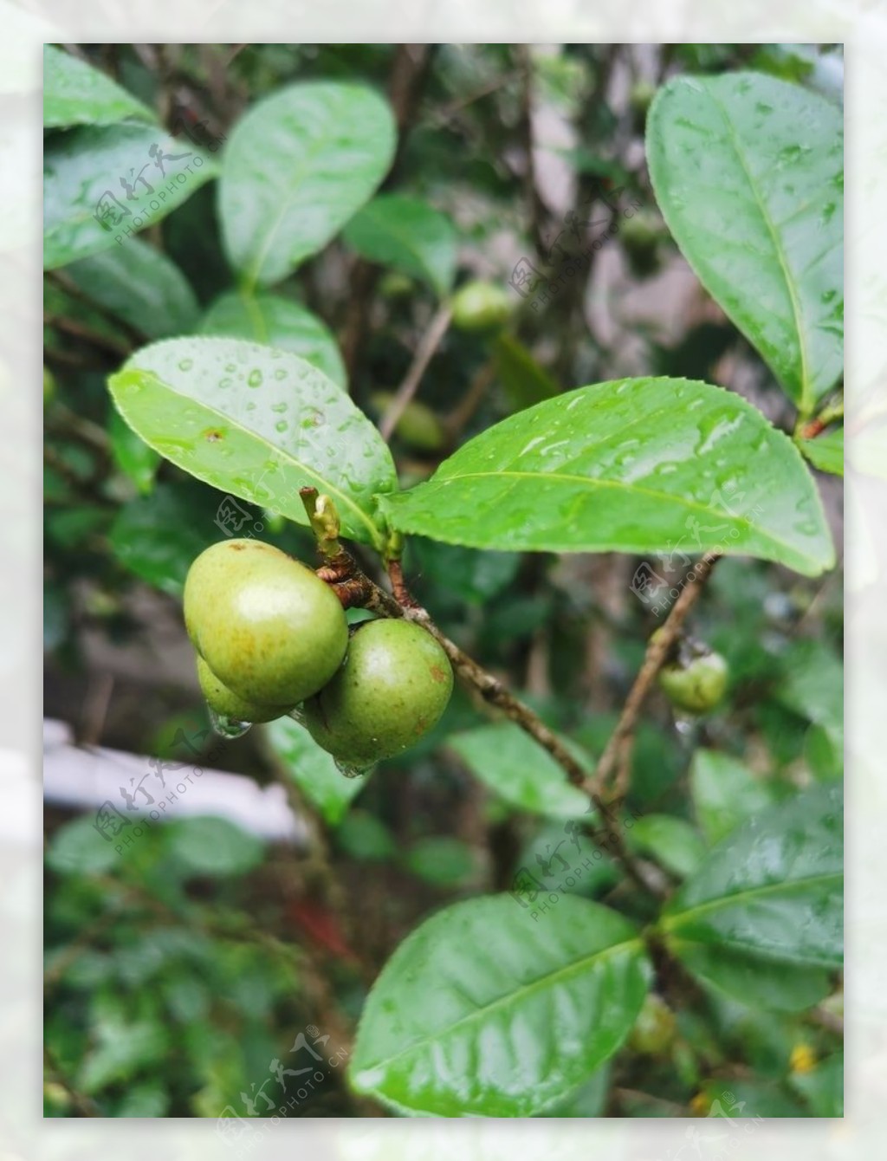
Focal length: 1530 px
- Give me the width of the small unripe fruit at column 263, row 622, please.
[a] 4.2 cm [b] 2.3 cm
- [b]
- I'd like to know the distance between the glossy green leaf at column 628, row 480 and the small unripe fruit at column 263, row 622.
[a] 2.3 cm [b] 7.1 cm [c] 4.9 cm [d] 3.4 cm
- [c]
- Guess the length of the glossy green leaf at column 628, row 480.
[a] 5.3 cm [b] 9.3 cm
- [a]
- Tell me the distance from the viewpoint to the glossy green leaf at column 628, row 480.
[a] 40.5 cm [b] 19.0 cm
- [b]
- How do the brown branch at column 644, row 683 and the small unripe fruit at column 263, row 622 compare, which is closer to the camera?
[a] the small unripe fruit [b] the brown branch
- [a]
